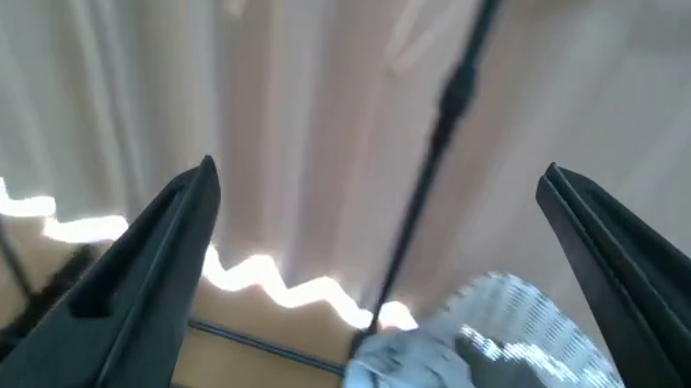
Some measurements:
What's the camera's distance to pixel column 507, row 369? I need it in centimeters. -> About 77.6 centimeters from the camera.
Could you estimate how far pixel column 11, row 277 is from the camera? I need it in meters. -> Depth: 1.019 meters.
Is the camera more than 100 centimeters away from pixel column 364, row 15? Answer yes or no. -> no
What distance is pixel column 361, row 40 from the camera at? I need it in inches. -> About 27.4 inches from the camera.
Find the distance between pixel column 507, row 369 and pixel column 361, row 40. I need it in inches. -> Estimated: 24.5 inches.
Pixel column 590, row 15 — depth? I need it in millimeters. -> It's about 632 millimeters away.
